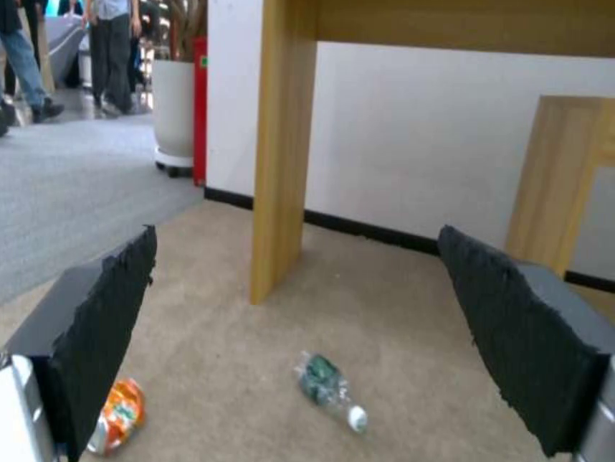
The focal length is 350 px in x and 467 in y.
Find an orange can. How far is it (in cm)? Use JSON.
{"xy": [119, 415], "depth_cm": 56.9}
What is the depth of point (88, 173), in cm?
190.9
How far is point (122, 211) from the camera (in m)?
1.490
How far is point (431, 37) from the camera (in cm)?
97.5
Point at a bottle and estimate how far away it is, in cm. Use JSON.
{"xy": [330, 389], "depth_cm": 65.6}
